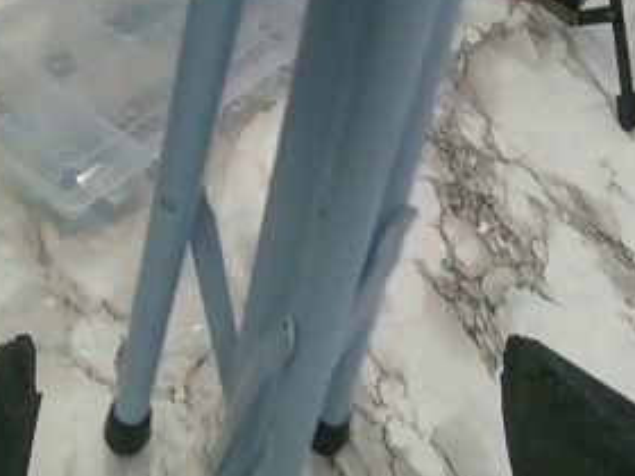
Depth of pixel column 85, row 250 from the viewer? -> around 44.3 centimeters
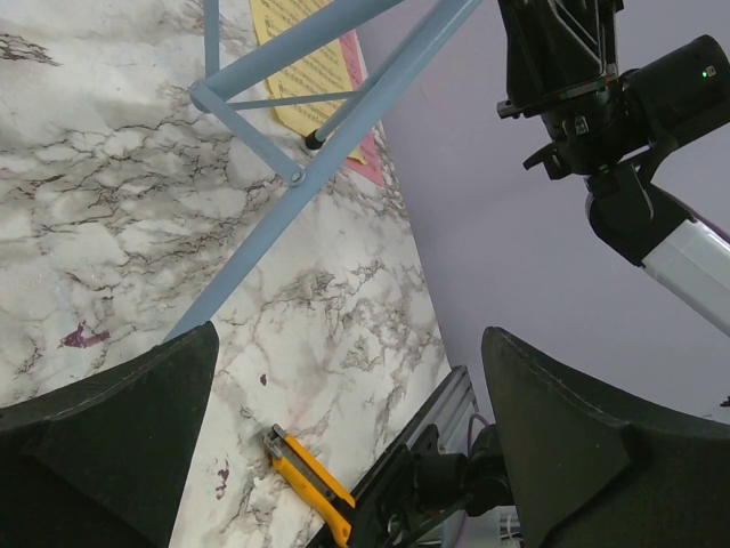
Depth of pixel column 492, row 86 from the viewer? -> around 71.7 centimeters
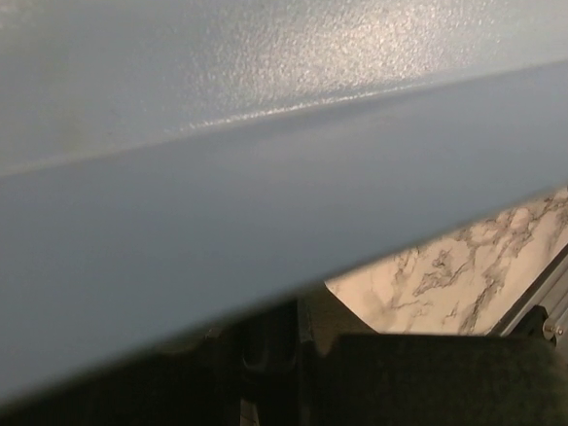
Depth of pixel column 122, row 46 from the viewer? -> around 6.9 centimeters
